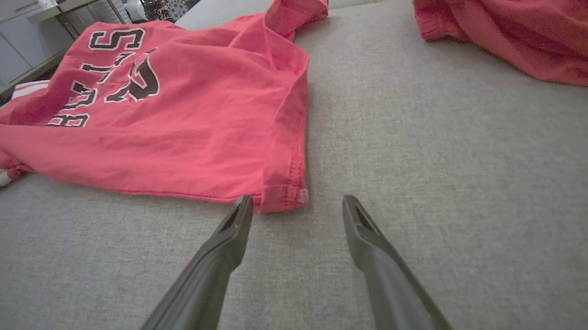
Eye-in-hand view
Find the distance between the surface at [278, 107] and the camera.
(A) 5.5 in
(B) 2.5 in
A
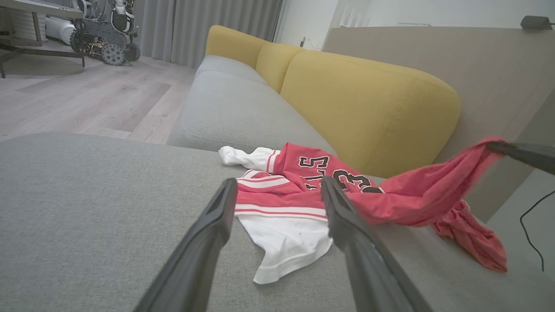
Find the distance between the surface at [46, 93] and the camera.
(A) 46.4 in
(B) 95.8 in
A
